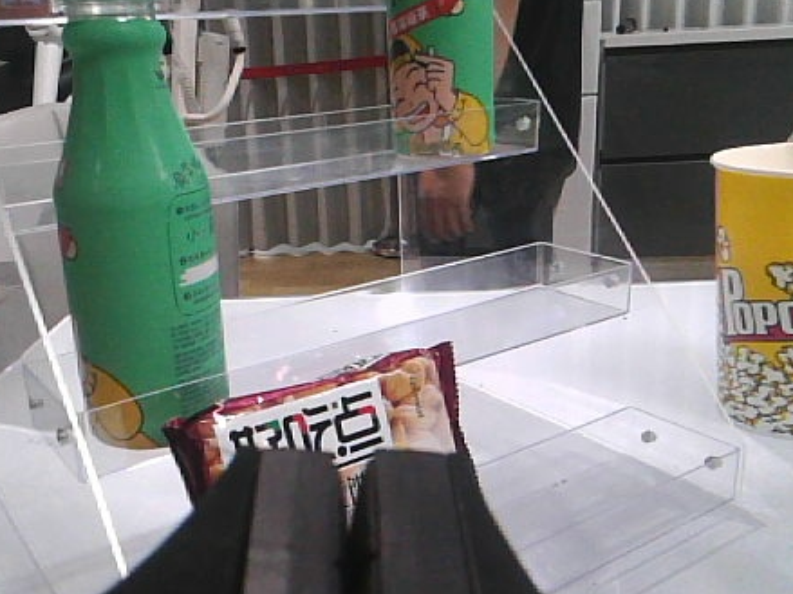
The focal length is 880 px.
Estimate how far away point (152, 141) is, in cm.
36.2
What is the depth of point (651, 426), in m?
0.61
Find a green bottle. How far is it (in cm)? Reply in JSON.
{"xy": [132, 199], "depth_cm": 35.7}
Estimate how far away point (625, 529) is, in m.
0.49
